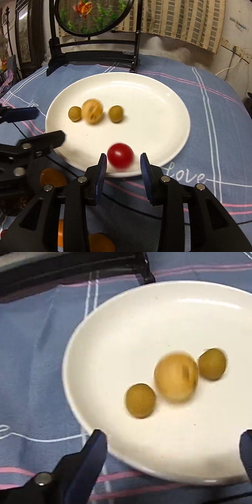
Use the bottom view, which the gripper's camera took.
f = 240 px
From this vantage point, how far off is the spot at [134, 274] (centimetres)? 37.7 centimetres
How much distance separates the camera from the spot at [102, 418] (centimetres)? 18.4 centimetres
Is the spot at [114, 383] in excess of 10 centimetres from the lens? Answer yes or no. Yes
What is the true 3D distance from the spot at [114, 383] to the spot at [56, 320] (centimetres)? 14.5 centimetres
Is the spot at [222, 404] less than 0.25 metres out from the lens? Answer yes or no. Yes
